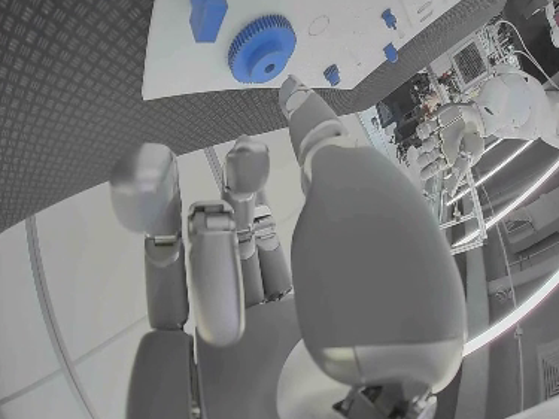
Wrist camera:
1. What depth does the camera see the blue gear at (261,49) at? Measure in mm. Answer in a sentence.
From the viewpoint of this photo, the blue gear at (261,49) is 145 mm away.
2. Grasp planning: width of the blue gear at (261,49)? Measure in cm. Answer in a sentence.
To fit around the blue gear at (261,49), the fingers should spread 5.7 cm.
